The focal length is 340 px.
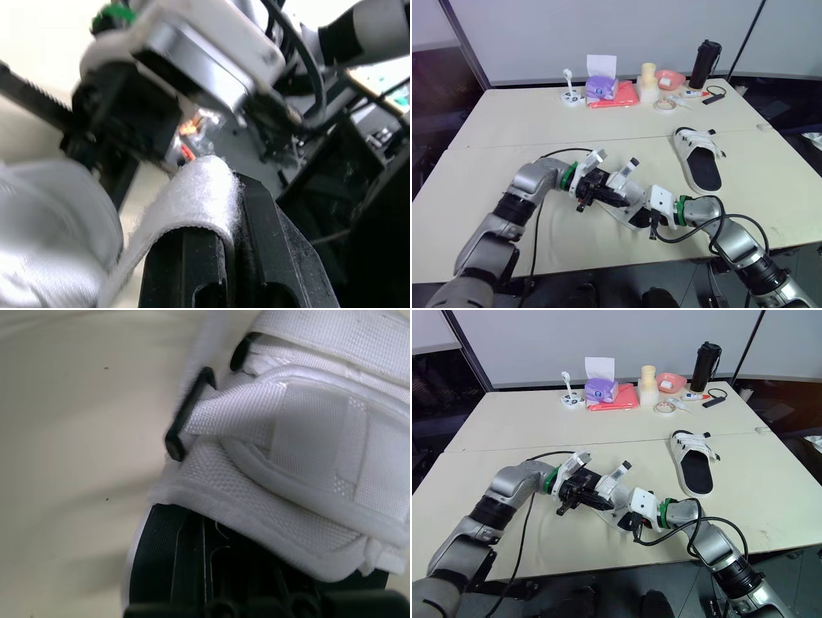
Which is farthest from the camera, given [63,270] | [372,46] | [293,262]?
[372,46]

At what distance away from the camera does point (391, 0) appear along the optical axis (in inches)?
12.19

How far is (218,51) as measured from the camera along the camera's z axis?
0.371 ft

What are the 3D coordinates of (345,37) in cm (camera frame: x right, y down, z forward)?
(13.6, -11.3, 33.1)

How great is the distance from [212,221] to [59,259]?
66 mm

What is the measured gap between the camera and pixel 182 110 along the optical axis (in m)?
0.160

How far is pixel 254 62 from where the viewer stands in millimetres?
117

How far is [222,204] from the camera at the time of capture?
0.070m

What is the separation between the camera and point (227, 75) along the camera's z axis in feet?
0.379

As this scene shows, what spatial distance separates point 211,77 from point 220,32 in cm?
1.5

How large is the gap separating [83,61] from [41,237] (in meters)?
0.087

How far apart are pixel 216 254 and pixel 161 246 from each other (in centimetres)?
1.1

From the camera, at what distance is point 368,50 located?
32.2cm

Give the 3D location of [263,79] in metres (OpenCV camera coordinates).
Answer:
(0.021, -0.026, 0.119)

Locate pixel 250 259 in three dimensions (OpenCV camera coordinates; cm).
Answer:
(0.8, 1.9, 6.1)

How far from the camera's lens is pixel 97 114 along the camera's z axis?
0.484ft

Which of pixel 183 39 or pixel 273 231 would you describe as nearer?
pixel 273 231

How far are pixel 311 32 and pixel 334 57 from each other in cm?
4.3

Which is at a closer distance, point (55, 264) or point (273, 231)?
point (273, 231)

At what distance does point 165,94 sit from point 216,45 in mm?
46

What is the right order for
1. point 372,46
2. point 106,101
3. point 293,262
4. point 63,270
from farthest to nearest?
point 372,46, point 106,101, point 63,270, point 293,262

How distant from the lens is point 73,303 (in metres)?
0.097

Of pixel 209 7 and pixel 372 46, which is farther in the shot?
pixel 372 46
